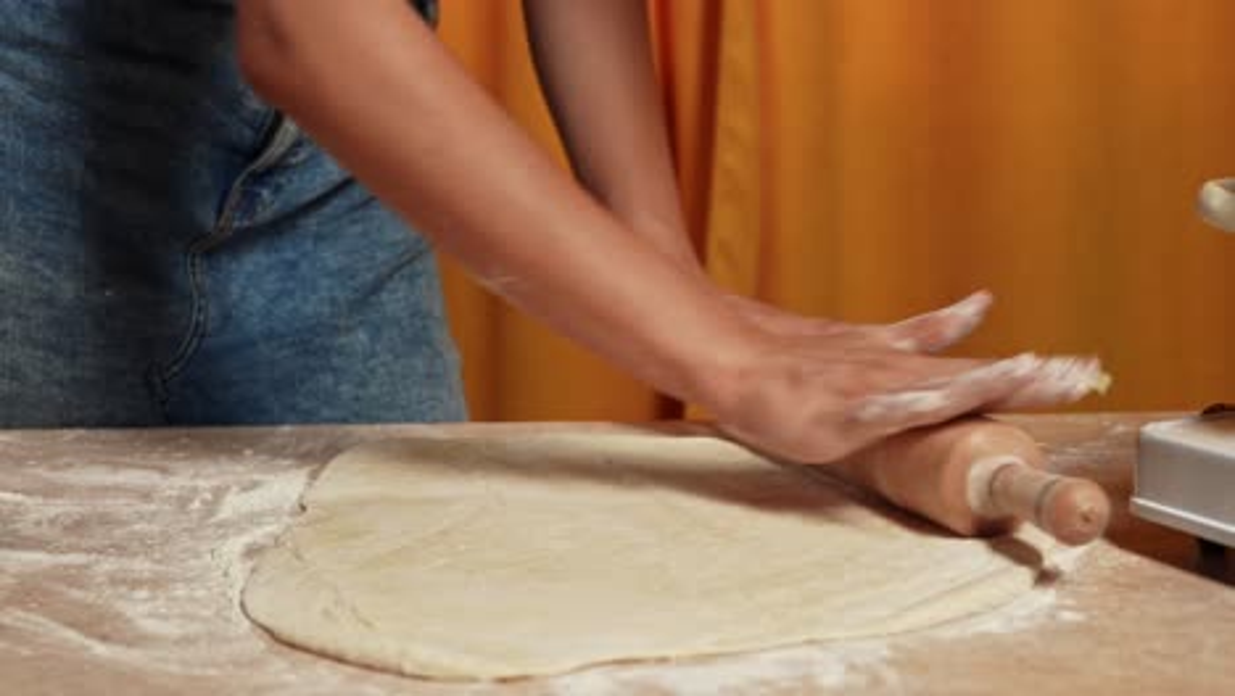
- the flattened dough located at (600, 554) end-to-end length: 35 cm.
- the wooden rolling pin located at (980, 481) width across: 5 cm.
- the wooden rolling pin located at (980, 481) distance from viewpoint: 136 cm.
